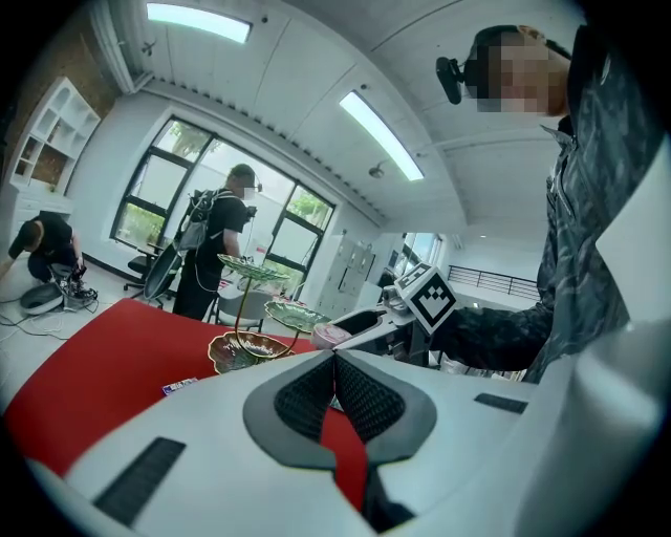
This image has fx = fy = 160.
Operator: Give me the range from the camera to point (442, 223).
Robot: 2.51 m
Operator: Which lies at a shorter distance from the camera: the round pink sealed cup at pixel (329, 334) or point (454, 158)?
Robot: the round pink sealed cup at pixel (329, 334)
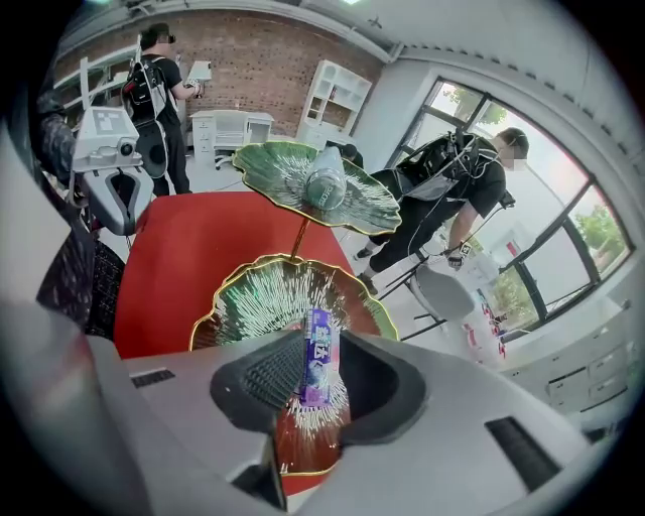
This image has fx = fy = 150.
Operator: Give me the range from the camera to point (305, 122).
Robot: 2.23 m
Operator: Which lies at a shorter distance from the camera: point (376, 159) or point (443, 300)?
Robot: point (443, 300)
